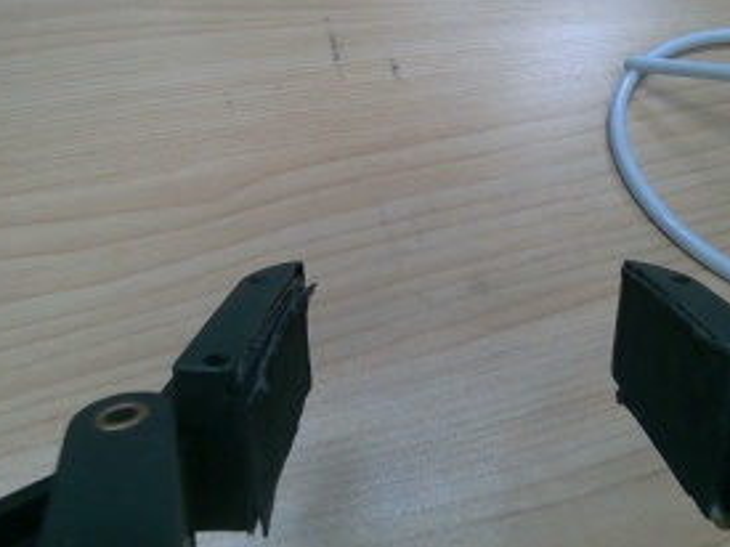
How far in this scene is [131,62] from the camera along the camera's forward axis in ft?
0.754

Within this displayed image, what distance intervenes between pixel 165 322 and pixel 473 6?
0.601 feet

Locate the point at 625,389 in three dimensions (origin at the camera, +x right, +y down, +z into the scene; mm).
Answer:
(47, 21, 101)

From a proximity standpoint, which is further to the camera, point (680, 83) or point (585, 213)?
point (680, 83)

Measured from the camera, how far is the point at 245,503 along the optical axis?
0.073 meters

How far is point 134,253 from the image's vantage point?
0.179 m

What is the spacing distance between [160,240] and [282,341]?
0.365 feet

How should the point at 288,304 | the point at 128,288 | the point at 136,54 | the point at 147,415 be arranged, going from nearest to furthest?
1. the point at 147,415
2. the point at 288,304
3. the point at 128,288
4. the point at 136,54

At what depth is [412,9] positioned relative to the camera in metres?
0.245

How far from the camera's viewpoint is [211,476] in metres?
0.072

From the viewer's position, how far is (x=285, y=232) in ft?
0.595

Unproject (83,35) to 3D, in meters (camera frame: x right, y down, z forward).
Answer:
(-0.114, -0.096, 0.240)

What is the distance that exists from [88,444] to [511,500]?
103 millimetres

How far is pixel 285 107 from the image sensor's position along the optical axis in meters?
0.213

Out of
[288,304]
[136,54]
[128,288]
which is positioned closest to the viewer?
[288,304]

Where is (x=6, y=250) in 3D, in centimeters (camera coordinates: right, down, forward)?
(-10.8, -0.7, 18.1)

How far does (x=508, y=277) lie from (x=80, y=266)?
0.418 ft

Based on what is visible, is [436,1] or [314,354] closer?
[314,354]

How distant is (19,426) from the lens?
0.493 ft

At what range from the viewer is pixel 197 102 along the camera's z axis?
0.709ft

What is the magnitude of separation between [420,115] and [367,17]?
0.210 feet

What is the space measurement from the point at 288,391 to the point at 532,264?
0.106 m

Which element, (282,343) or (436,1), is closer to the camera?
(282,343)
